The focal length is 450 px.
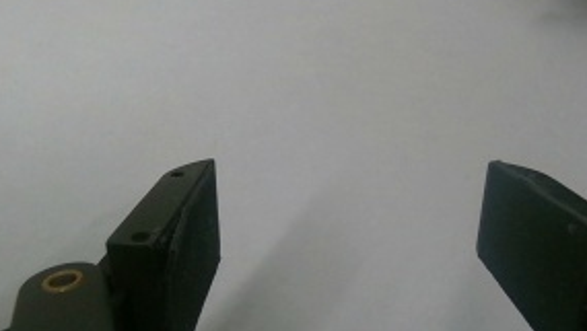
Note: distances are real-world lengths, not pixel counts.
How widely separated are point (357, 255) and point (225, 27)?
0.406 feet

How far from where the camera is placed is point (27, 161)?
0.151 m

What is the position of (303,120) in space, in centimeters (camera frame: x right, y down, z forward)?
(0.4, -1.8, 18.4)

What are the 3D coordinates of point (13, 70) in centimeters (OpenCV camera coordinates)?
(-10.7, -3.6, 17.4)

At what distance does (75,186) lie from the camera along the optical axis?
5.86 inches

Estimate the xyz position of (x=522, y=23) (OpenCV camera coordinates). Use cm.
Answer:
(13.4, -8.3, 26.2)

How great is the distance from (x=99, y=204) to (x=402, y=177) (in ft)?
0.362

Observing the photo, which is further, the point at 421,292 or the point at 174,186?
the point at 421,292

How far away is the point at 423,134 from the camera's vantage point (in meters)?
0.191

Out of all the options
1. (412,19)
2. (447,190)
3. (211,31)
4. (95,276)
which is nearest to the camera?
(95,276)

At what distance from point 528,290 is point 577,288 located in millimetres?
14

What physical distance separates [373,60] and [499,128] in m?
0.066

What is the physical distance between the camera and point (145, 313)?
69 millimetres

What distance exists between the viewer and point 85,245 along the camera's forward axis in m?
0.137

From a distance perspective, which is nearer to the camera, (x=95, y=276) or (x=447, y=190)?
(x=95, y=276)

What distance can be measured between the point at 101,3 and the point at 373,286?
0.170 m

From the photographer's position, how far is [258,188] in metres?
0.161

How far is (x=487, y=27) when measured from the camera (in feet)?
0.826

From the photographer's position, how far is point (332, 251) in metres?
0.150

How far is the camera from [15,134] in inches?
6.18

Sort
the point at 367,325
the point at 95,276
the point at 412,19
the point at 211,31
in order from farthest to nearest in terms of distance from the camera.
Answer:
the point at 412,19 > the point at 211,31 > the point at 367,325 > the point at 95,276

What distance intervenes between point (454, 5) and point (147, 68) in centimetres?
17.8

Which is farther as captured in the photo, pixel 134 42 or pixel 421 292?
pixel 134 42
